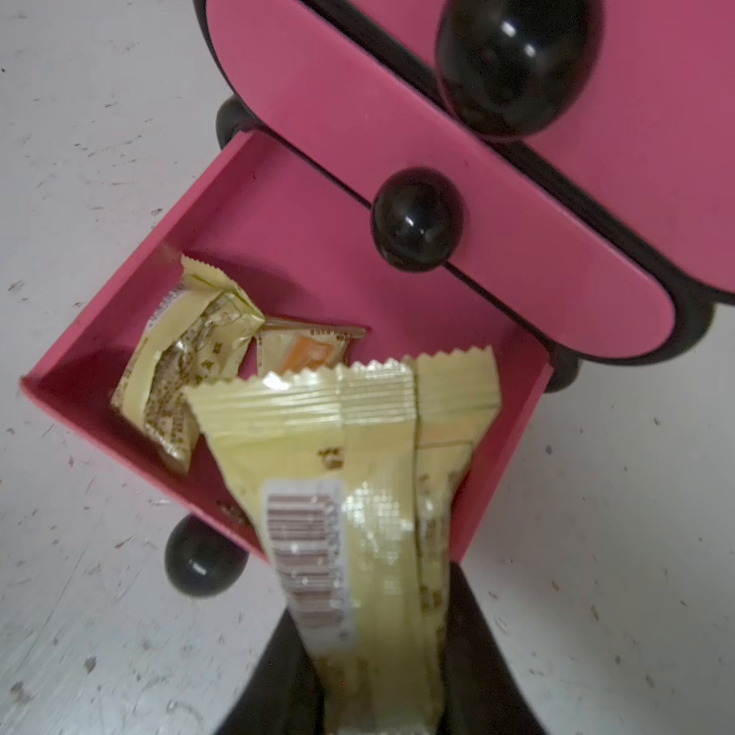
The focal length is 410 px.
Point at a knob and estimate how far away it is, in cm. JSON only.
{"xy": [514, 52], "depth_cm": 7.4}
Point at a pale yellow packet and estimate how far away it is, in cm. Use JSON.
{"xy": [207, 320], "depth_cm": 16.5}
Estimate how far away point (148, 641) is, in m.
0.172
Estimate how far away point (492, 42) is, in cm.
7.4
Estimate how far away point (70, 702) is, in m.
0.162
